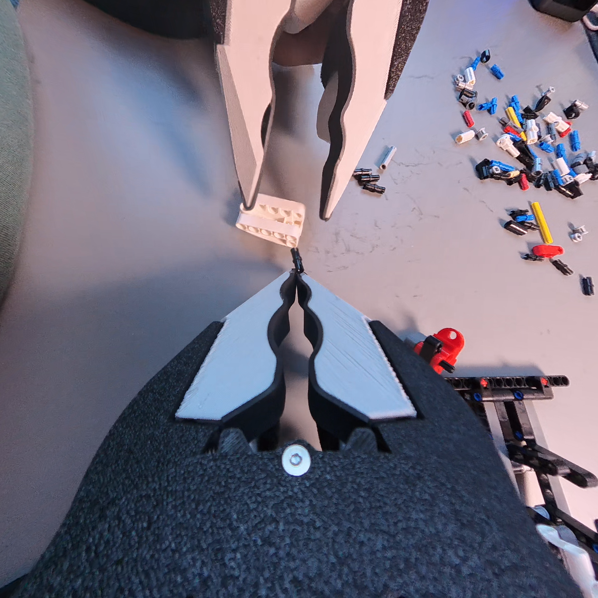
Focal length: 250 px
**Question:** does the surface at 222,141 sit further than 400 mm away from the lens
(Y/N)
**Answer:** N.

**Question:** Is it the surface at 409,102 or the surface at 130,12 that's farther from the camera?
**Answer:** Probably the surface at 409,102.

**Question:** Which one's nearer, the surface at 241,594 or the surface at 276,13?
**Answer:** I'd say the surface at 241,594.

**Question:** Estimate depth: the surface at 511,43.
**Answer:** 285 mm from the camera.

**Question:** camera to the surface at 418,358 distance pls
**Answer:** That's 80 mm.

